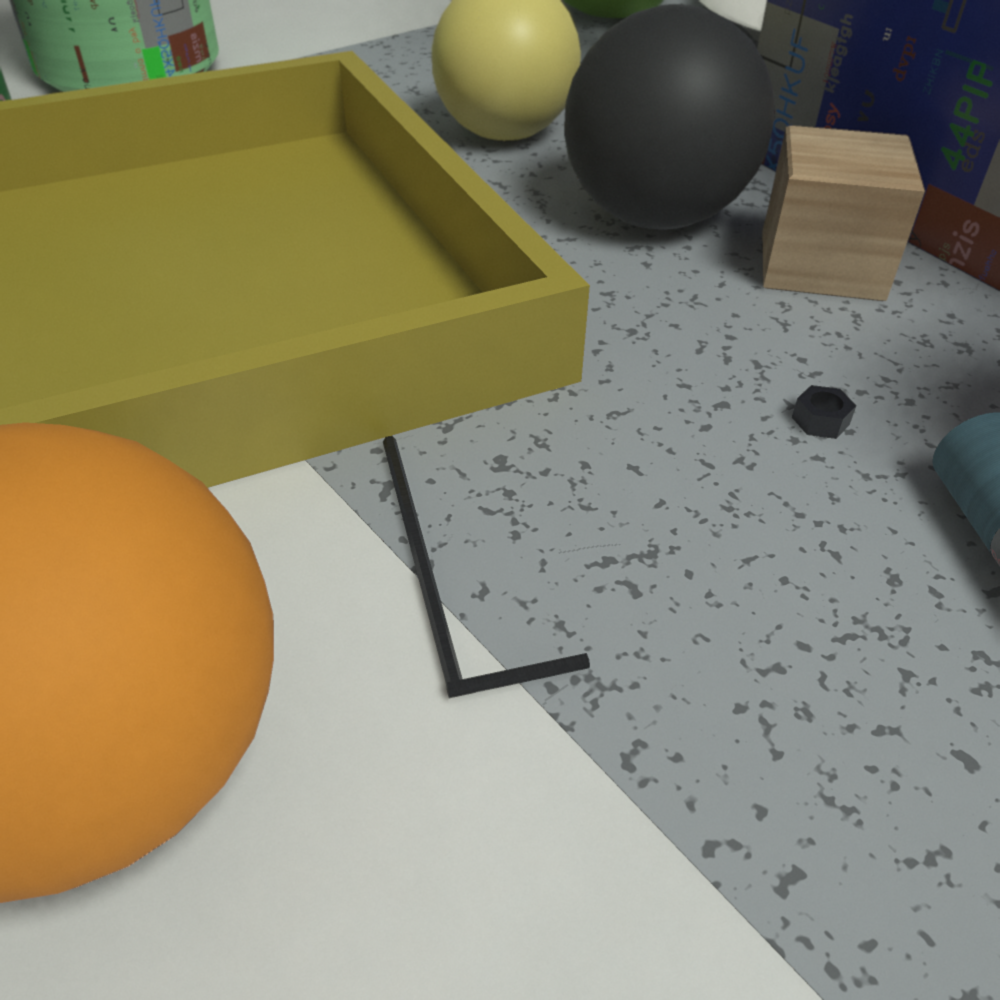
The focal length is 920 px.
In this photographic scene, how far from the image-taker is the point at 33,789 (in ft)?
0.38

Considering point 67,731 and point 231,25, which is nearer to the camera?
point 67,731

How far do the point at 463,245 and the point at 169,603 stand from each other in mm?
186

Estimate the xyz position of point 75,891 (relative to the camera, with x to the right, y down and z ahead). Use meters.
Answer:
(-0.070, 0.065, 0.152)

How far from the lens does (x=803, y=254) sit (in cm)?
27.7

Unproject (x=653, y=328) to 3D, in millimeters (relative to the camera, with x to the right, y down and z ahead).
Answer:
(45, -51, 272)

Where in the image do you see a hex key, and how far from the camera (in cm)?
(437, 611), 19.1 cm

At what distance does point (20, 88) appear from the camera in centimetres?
40.3

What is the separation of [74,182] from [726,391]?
0.24 m

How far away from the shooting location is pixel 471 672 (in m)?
0.18

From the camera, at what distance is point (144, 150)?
0.34 m

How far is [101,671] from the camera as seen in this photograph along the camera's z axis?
0.385 ft

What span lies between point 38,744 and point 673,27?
252 mm

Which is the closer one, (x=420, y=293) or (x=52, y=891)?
(x=52, y=891)

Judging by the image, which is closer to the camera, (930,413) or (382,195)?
(930,413)

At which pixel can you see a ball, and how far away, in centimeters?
[505, 64], 32.6 centimeters

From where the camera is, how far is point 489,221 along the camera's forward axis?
0.26 m

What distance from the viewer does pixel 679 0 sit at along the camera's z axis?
50.1 cm

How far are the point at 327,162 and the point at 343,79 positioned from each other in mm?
33
